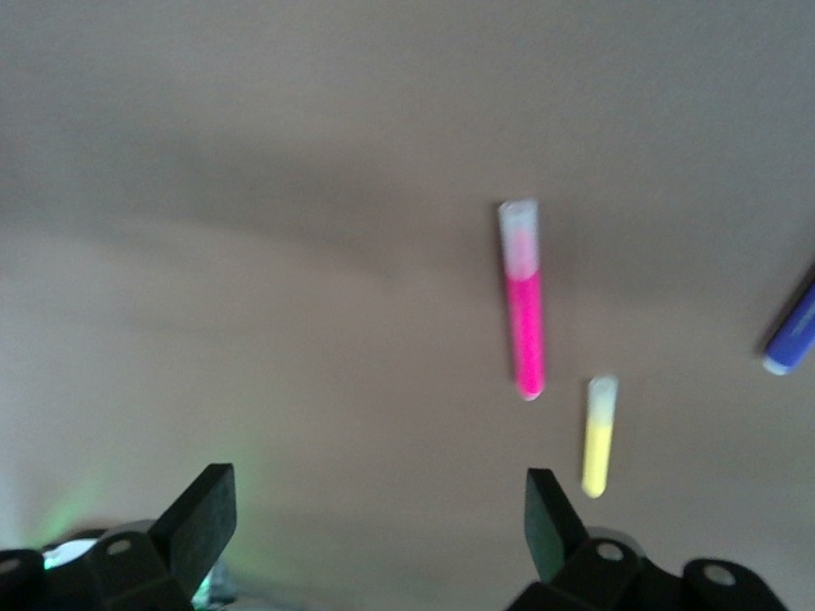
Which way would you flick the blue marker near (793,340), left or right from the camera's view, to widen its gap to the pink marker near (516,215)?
right
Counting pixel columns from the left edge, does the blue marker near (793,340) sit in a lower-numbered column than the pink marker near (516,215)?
no
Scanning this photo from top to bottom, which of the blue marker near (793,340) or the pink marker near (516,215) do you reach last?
the blue marker
